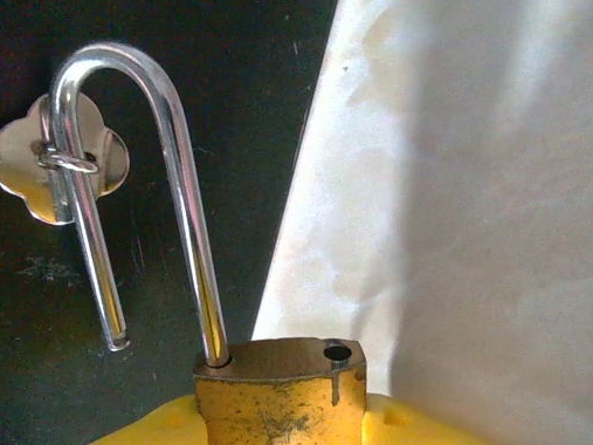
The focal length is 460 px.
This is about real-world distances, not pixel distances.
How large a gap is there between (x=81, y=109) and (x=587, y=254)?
0.093 meters

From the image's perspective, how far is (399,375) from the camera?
9.3cm

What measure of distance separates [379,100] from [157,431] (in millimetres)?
77

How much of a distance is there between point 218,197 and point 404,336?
54mm

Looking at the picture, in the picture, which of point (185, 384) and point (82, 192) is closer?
point (82, 192)

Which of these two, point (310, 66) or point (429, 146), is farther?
point (310, 66)

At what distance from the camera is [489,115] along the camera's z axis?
8.1cm

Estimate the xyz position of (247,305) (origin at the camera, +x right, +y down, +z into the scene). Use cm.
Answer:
(-1.4, 2.3, 12.5)

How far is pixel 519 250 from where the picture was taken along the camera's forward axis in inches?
3.04

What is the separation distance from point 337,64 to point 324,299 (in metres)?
0.054

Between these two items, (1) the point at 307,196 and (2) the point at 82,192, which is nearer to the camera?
(2) the point at 82,192

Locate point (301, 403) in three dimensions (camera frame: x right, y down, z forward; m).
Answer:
(0.001, 0.031, 0.078)

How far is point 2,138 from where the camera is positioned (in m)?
0.084

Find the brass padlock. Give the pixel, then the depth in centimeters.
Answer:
(283,415), 7.7 centimeters

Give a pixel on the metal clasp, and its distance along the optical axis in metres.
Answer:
(11, 158), 0.085 metres

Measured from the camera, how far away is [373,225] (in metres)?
0.098

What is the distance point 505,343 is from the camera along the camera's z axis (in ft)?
0.257

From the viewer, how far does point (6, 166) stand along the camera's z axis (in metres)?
0.085

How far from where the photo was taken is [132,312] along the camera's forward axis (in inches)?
4.39
